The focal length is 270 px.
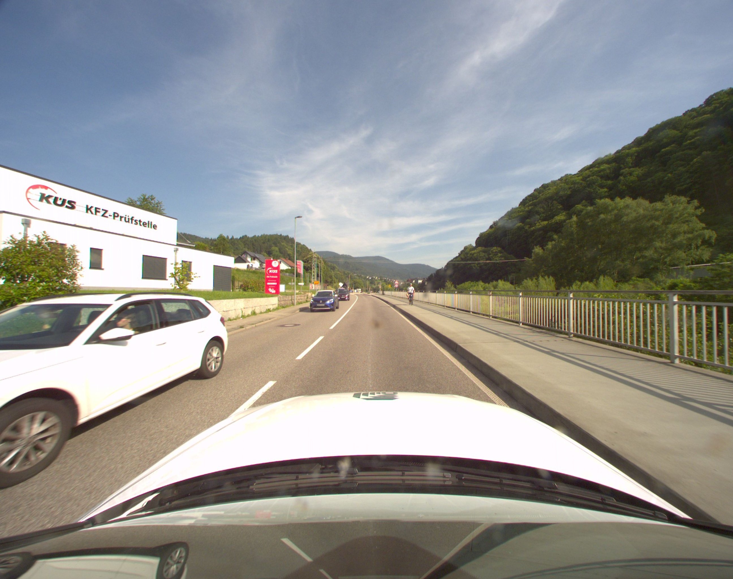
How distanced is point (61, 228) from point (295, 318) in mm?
11833

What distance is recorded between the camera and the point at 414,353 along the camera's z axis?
6471 mm

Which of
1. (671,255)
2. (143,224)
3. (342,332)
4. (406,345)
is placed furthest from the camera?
(671,255)

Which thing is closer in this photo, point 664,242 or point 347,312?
point 347,312

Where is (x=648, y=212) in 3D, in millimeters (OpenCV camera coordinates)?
(63926, -17127, 63262)

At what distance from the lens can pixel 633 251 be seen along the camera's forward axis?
63297 millimetres

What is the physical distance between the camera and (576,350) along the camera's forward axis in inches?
217

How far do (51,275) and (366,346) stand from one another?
884 cm

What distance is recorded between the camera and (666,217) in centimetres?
6185

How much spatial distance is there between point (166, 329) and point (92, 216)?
823 inches

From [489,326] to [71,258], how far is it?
1310 centimetres

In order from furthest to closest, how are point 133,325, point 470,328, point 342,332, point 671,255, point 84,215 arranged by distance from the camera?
point 671,255 → point 84,215 → point 342,332 → point 470,328 → point 133,325

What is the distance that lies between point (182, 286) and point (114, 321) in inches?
526

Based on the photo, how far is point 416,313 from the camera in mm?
14859

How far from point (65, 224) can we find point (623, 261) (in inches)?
3664

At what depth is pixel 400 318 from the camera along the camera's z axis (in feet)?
47.1

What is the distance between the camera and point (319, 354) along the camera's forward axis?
6609mm

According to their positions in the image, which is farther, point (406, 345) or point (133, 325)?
point (406, 345)

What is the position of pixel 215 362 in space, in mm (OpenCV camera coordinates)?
(-2932, 1376, 5138)

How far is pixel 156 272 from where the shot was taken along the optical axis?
18034 mm

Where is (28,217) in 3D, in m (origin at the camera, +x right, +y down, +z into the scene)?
(-15.11, -3.07, 12.10)

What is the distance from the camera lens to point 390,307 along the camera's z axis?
23.8m

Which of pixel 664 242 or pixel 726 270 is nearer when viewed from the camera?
pixel 726 270
